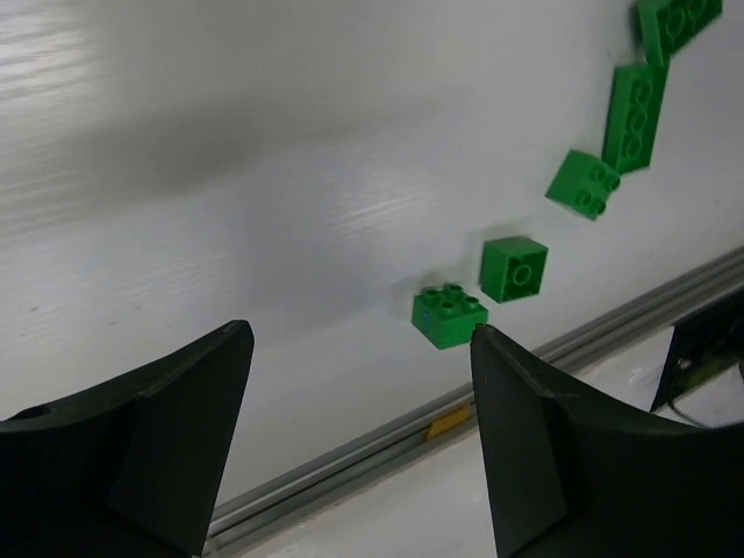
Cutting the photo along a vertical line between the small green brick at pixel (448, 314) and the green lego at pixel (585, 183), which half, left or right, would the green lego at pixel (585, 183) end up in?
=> right
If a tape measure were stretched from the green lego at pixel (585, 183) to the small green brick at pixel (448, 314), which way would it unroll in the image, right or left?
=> left
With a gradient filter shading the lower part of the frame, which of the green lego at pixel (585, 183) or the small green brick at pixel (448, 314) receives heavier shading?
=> the small green brick
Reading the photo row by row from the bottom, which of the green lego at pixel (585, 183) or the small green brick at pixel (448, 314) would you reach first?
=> the small green brick
